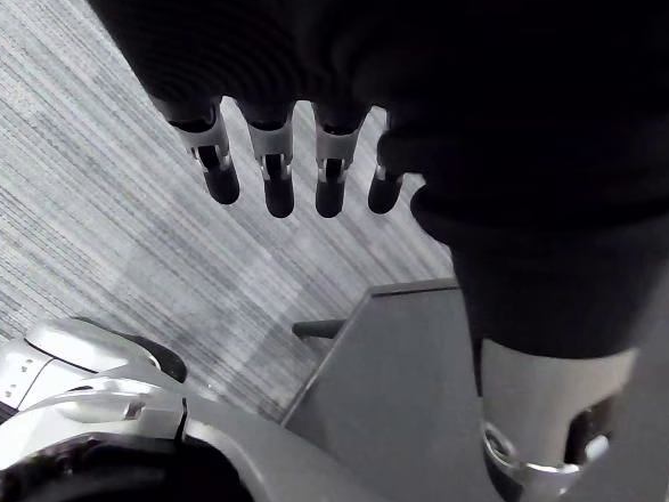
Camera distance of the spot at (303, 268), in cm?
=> ~70.8 centimeters
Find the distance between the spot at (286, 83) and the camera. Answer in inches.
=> ~3.3 inches
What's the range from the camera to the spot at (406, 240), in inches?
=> ~33.3 inches
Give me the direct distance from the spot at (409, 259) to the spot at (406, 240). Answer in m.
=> ~0.049 meters
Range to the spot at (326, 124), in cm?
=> ~14.6 centimeters
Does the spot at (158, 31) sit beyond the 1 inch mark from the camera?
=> yes
